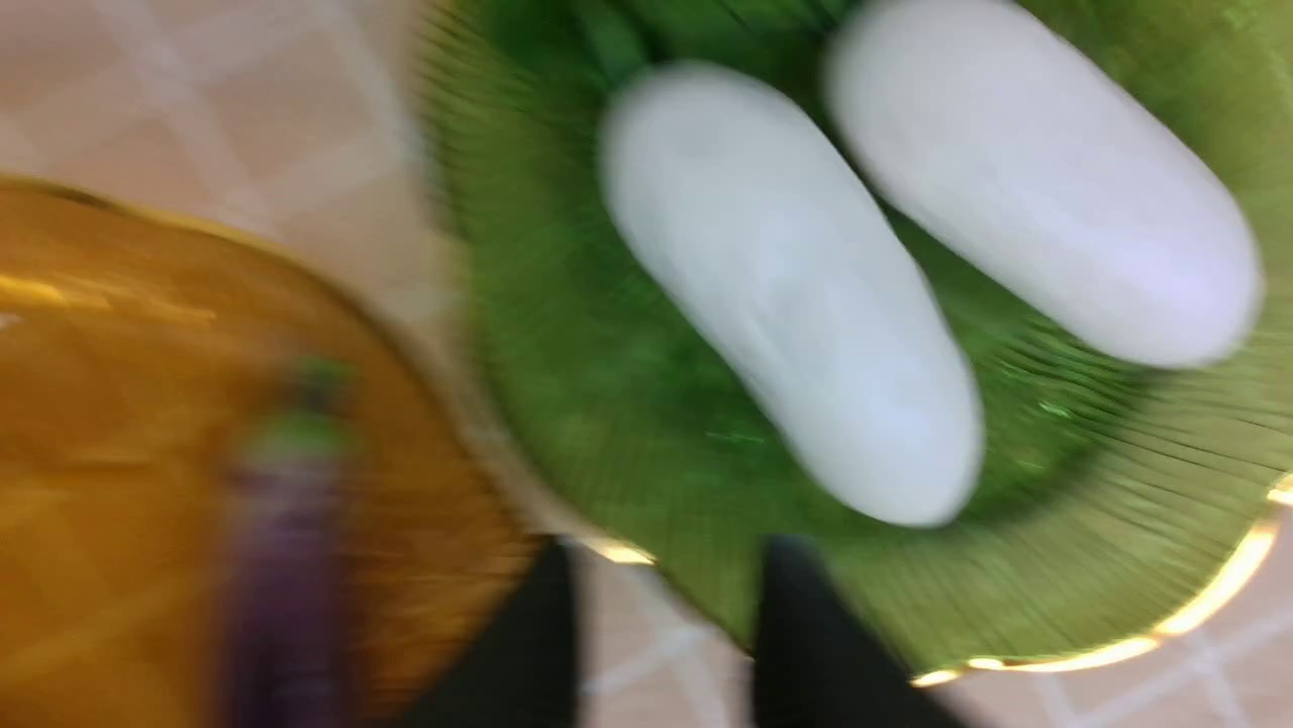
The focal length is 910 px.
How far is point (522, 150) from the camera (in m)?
0.23
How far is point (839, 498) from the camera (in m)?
0.24
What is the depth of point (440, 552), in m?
0.24
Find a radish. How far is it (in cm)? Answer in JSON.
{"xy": [752, 223], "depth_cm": 21.4}
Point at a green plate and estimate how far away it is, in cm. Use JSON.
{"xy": [1137, 453], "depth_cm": 25.2}
